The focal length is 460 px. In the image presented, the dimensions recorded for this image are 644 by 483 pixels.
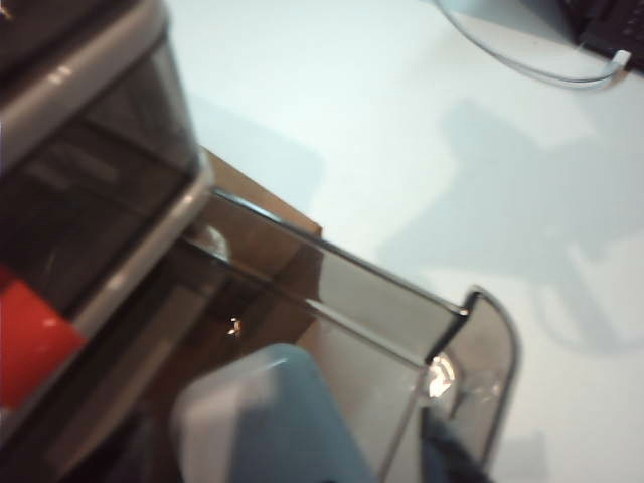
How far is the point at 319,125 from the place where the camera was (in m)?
0.336

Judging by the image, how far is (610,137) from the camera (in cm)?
34.4

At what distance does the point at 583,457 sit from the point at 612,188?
7.23 inches

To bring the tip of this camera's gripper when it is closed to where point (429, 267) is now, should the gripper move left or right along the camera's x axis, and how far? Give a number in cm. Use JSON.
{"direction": "right", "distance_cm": 7.0}

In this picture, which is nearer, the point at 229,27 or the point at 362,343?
the point at 362,343

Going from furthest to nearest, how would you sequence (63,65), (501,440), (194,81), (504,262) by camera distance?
(194,81), (504,262), (501,440), (63,65)

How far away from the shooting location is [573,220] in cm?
30.2

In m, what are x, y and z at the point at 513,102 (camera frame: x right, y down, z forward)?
(0.143, -0.110, 0.359)

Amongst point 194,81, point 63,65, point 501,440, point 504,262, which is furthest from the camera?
point 194,81

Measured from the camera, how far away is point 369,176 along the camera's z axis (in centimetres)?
31.4

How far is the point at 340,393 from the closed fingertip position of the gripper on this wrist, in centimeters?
14.9

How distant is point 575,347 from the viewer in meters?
0.257

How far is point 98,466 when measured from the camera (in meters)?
0.078

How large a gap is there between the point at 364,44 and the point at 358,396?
28.8 centimetres

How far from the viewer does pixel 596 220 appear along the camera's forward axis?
303 mm

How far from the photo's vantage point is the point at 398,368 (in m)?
0.246

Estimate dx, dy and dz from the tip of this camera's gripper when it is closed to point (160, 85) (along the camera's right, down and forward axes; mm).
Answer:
(-31, -76, 15)

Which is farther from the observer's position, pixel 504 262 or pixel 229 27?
pixel 229 27

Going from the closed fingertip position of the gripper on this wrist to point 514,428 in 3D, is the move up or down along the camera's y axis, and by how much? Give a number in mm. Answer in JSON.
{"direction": "down", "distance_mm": 56}

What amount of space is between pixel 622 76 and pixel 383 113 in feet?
0.685

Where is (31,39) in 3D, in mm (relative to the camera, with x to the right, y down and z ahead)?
(-54, -37, 83)

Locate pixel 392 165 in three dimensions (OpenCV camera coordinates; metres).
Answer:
(0.044, -0.054, 0.320)

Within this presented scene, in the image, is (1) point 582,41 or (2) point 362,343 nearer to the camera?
(2) point 362,343

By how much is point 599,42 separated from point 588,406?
302mm

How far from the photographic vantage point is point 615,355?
256 millimetres

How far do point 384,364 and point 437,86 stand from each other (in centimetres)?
23.0

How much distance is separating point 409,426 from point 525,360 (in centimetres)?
7.5
